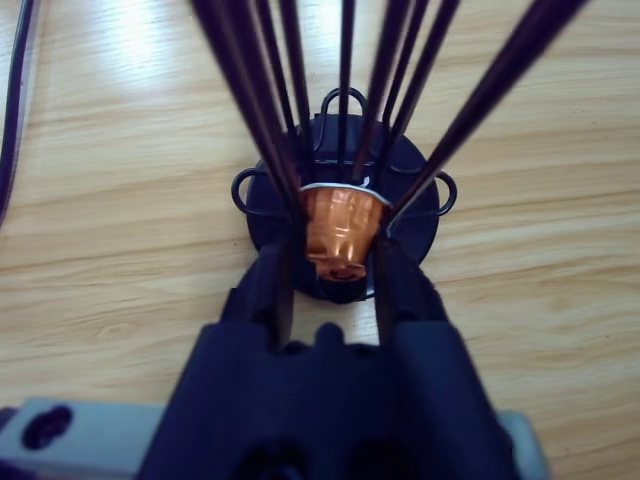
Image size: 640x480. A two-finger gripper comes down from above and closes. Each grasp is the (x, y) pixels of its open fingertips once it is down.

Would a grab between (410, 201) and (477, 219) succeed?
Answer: No

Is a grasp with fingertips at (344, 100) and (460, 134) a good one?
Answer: Yes

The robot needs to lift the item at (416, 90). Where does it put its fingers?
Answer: [[369, 109], [433, 130]]

